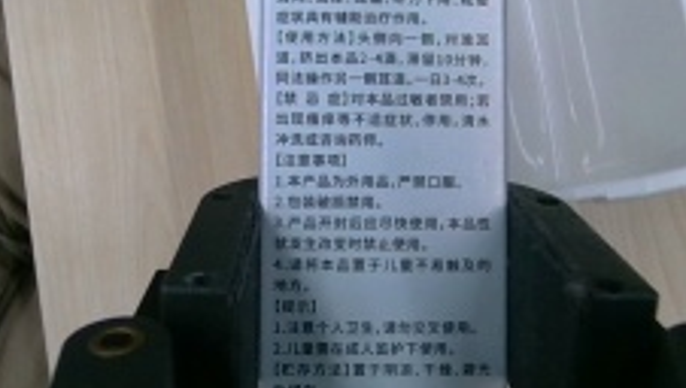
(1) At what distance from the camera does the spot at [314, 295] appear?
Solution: Somewhere near 0.093 meters.
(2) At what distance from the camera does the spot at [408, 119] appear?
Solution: Somewhere near 0.095 meters.
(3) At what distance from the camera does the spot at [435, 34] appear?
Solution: Somewhere near 0.096 meters.
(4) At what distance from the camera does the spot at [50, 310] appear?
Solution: Somewhere near 0.360 meters.
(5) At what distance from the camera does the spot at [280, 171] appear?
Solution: Somewhere near 0.094 meters.
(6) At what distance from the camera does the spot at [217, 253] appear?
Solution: Somewhere near 0.079 meters.
